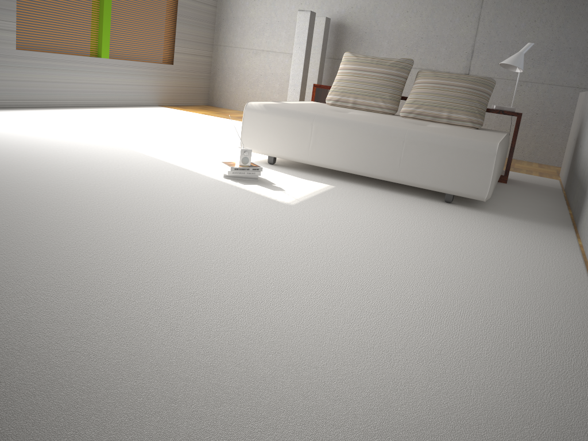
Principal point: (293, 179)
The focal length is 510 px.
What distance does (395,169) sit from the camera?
13.0ft

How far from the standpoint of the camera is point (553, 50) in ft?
22.6

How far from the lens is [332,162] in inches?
165

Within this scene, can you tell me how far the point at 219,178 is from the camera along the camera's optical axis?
3.75m

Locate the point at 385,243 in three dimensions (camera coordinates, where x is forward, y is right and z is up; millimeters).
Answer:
(2748, 496, -346)

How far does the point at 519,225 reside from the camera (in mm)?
3525

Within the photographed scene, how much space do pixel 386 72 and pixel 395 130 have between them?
5.19 ft

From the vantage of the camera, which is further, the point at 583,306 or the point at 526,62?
the point at 526,62

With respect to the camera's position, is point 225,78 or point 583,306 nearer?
point 583,306

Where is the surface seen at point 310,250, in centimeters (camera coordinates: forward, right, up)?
(249, 8, -35)

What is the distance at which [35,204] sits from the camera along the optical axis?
8.69 ft

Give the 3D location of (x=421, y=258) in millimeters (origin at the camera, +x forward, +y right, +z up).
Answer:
(2586, 651, -401)

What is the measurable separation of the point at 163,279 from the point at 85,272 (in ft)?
0.96

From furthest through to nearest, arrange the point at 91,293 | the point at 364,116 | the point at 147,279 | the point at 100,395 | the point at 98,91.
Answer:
1. the point at 98,91
2. the point at 364,116
3. the point at 147,279
4. the point at 91,293
5. the point at 100,395

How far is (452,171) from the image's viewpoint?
379cm

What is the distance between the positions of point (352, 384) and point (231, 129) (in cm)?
527

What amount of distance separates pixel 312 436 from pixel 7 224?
1786 millimetres

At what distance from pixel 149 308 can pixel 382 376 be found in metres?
0.80

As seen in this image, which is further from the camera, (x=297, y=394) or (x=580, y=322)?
(x=580, y=322)

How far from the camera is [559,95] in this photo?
6.92 m

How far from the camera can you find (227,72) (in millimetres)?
9087

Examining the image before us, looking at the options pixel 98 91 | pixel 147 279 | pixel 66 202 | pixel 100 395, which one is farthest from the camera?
pixel 98 91

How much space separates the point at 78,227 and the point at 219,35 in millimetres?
7223
